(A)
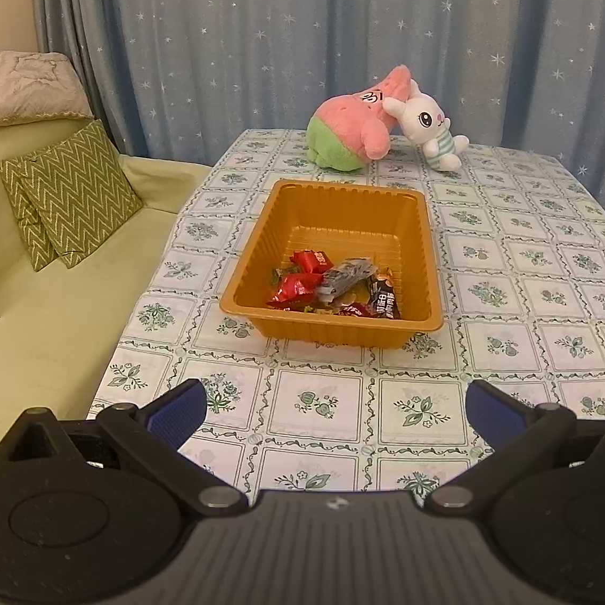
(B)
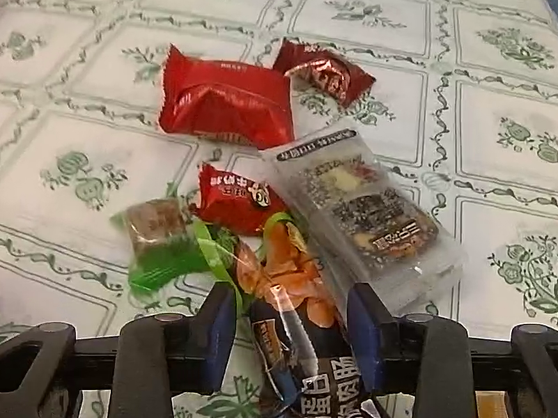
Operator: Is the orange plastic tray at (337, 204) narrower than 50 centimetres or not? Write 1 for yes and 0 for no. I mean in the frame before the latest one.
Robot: 1
